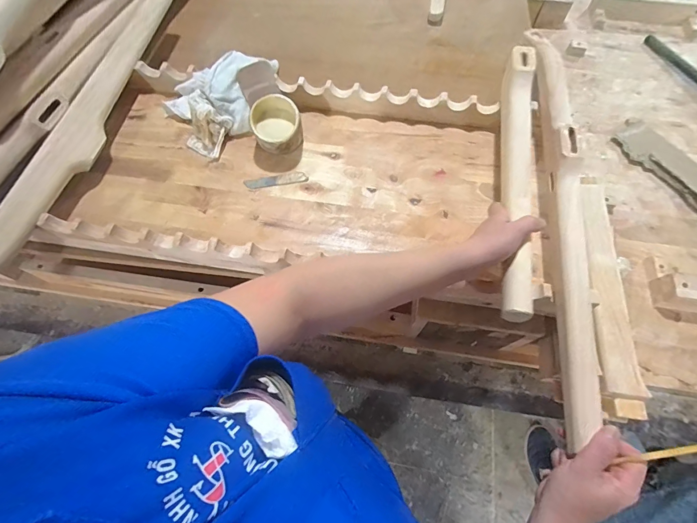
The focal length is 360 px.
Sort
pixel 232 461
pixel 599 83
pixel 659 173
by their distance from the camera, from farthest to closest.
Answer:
1. pixel 599 83
2. pixel 659 173
3. pixel 232 461

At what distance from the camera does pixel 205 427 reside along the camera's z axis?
0.21 meters

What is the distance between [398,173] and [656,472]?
884 mm

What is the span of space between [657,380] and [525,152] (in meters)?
0.48

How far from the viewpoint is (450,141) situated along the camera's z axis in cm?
61.7

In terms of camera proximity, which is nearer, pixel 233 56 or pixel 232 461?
pixel 232 461

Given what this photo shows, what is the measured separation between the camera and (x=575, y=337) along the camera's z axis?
405mm

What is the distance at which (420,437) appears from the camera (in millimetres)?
1280

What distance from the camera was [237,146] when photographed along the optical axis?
24.73 inches

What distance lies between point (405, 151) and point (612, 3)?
2.804 ft

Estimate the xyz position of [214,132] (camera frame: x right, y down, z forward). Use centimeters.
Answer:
(-22.8, -21.9, 60.6)

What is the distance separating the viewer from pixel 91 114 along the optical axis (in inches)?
23.15

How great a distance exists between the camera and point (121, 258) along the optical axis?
0.60m

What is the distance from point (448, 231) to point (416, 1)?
581 millimetres

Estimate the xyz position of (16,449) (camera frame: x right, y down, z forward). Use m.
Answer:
(-0.138, 0.078, 0.148)

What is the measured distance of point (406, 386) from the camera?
25.24 inches

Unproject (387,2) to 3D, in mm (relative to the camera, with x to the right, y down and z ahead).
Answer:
(87, -577, 793)

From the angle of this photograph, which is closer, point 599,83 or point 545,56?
point 545,56

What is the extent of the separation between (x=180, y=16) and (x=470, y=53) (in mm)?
632

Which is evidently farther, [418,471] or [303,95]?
[418,471]

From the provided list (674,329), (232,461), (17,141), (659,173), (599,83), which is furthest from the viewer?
(599,83)

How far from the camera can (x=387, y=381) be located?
0.64 meters

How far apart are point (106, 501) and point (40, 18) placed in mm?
713
